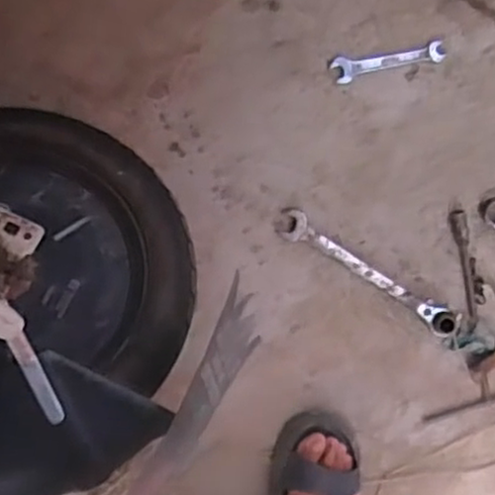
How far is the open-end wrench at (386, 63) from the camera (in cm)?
91.1
